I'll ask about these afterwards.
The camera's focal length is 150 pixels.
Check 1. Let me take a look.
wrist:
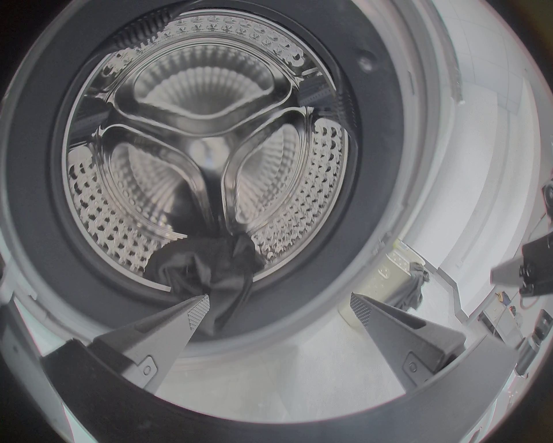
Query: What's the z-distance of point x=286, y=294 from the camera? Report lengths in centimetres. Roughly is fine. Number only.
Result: 18
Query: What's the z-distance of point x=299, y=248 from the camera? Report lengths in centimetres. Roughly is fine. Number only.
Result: 22
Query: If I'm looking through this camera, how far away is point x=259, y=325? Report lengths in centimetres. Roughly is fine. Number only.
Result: 16
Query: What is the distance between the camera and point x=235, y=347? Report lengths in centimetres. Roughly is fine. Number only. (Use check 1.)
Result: 13
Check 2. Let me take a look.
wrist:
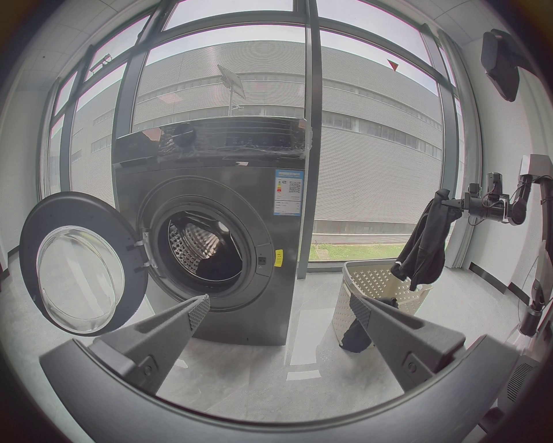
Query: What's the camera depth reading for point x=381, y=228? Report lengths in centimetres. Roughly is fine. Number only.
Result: 111
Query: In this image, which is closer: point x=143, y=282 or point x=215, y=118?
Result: point x=215, y=118
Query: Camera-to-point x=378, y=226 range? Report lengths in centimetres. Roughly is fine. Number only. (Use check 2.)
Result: 110
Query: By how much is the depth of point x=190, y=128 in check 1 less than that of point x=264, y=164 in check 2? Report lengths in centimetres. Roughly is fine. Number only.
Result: 10
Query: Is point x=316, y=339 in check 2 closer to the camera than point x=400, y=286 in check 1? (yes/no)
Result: no
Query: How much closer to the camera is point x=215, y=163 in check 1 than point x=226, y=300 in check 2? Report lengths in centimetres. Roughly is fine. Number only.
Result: 17
